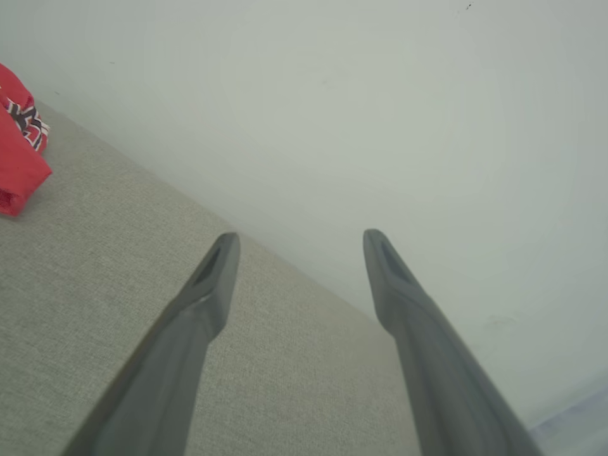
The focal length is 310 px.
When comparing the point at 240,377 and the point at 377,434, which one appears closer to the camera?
the point at 240,377

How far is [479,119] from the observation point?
1.858 ft

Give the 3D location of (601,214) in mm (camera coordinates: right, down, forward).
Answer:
(685, -30, 658)

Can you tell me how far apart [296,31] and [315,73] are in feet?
0.237

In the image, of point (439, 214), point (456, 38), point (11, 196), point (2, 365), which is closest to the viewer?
point (2, 365)

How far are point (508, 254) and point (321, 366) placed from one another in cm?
58.5

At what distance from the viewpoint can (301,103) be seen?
1.827 feet

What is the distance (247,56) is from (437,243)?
0.544 meters

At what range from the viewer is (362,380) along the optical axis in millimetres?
391

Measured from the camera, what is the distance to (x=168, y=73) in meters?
0.537

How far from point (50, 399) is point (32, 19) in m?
0.629

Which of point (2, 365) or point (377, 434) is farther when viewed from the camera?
point (377, 434)

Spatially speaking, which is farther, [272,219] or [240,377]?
[272,219]

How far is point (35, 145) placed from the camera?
292 millimetres

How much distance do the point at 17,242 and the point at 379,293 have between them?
0.937 ft

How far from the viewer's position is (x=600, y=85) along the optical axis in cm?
53.0

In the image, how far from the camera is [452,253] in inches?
27.62

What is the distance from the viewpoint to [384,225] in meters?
0.668

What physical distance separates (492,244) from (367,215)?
0.307 metres

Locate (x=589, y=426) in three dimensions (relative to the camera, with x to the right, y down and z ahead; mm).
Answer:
(1009, 706, 1010)

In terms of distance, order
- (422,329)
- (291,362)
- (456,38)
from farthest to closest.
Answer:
(456,38) > (291,362) > (422,329)

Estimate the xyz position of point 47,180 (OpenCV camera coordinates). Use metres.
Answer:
(-0.250, -0.047, 0.302)

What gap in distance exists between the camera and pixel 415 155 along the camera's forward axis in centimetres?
59.9
